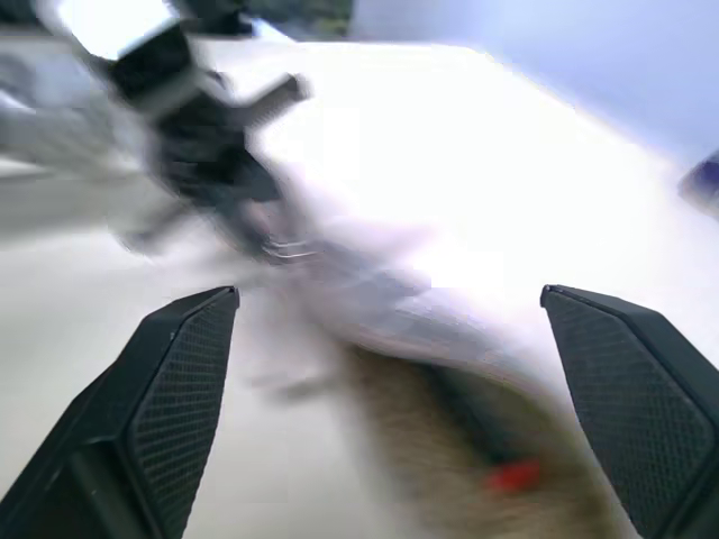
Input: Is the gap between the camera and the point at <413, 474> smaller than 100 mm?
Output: No.
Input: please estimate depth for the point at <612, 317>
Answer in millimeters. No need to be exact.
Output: 76 mm.
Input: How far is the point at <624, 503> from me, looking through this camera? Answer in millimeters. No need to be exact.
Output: 71 mm.
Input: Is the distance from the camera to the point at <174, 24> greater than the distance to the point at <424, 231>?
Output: No.
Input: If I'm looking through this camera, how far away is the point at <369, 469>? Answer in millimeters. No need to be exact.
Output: 202 mm.
